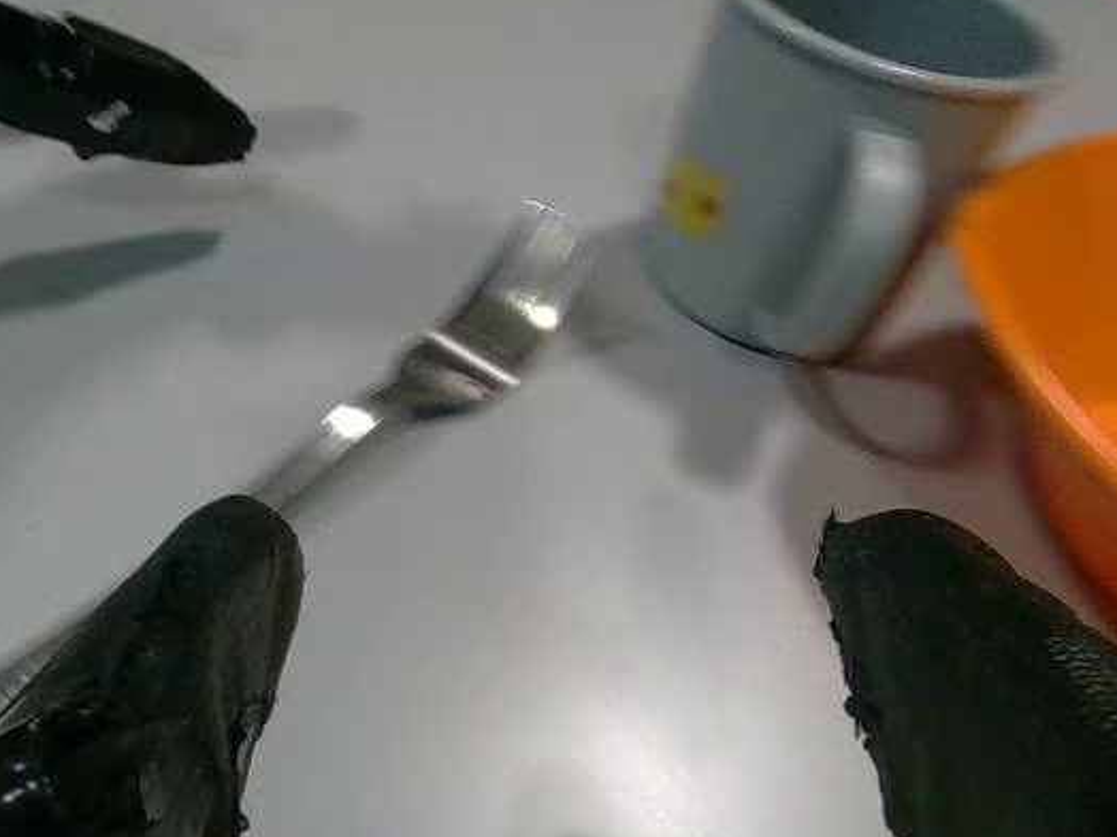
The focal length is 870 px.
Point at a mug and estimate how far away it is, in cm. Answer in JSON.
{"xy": [851, 101], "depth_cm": 16.6}
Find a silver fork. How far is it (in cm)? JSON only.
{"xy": [472, 358], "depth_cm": 20.5}
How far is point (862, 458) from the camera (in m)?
0.20
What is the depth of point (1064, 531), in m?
0.19
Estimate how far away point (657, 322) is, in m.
0.22
